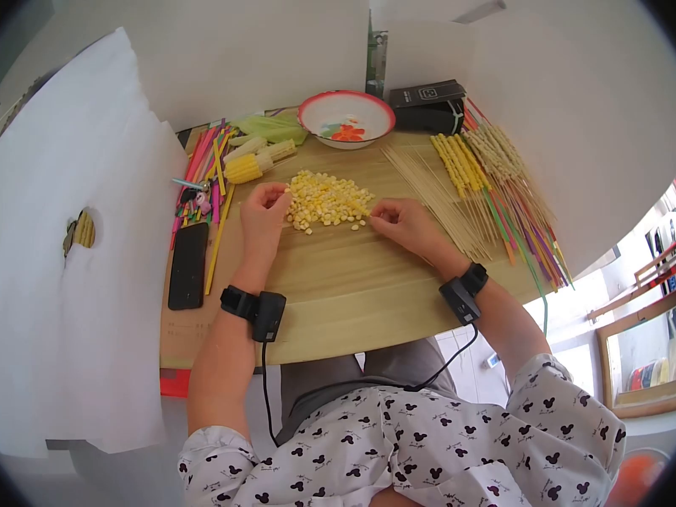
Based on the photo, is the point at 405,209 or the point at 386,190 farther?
the point at 386,190

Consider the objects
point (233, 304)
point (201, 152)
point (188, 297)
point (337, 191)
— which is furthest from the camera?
point (201, 152)

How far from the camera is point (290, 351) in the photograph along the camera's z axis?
350 mm

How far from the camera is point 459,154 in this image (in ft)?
1.637

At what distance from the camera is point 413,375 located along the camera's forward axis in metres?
0.459

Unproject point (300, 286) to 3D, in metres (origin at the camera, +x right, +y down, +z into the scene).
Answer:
(-0.060, 0.053, 0.411)

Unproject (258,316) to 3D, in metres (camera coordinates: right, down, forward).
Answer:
(-0.106, 0.084, 0.327)

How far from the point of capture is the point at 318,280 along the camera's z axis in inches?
16.29

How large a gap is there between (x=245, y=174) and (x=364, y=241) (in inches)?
10.36

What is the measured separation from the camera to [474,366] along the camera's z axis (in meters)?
0.966

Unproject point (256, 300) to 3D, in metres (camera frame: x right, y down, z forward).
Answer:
(-0.108, 0.062, 0.328)

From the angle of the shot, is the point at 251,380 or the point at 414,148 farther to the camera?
the point at 414,148

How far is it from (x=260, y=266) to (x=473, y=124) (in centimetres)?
64.3

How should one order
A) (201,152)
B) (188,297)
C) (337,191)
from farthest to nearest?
1. (201,152)
2. (337,191)
3. (188,297)

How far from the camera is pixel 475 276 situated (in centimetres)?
33.7

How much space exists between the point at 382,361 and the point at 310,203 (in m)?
0.363

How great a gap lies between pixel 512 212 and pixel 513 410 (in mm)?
389

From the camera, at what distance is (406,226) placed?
0.379 m

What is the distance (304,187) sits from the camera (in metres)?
0.467

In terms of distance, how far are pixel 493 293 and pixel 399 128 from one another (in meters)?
1.399

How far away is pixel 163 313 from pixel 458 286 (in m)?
0.476

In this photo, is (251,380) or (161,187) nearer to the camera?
(251,380)

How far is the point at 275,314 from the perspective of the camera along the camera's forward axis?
0.331 m
